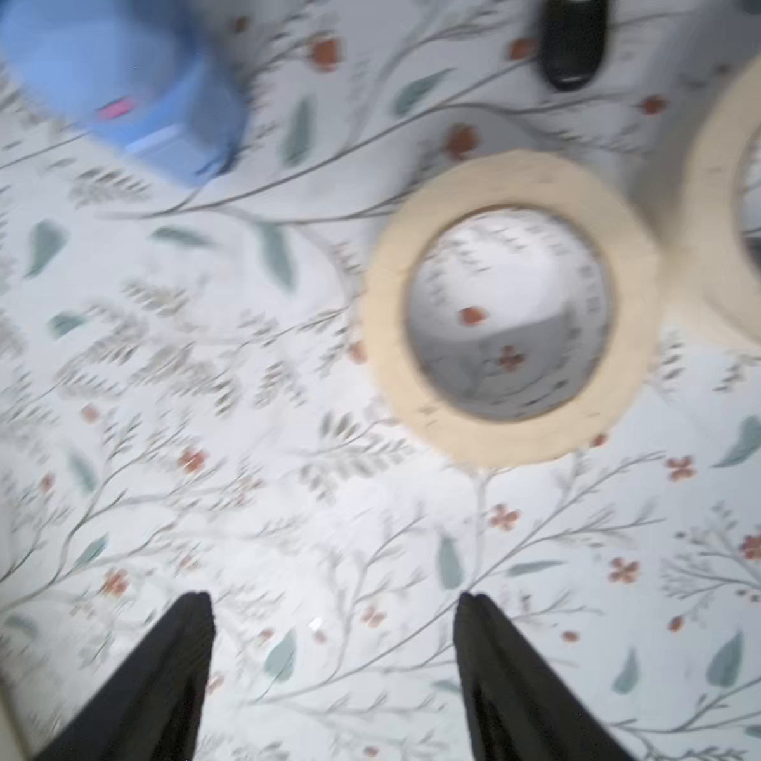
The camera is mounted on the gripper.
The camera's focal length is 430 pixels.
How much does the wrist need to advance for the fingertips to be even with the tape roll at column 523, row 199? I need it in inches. 4.4 in
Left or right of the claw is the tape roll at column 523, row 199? right
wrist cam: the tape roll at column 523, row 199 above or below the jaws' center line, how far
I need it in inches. up by 2.8 in
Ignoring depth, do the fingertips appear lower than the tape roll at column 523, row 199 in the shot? yes
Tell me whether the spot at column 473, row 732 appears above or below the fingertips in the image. below
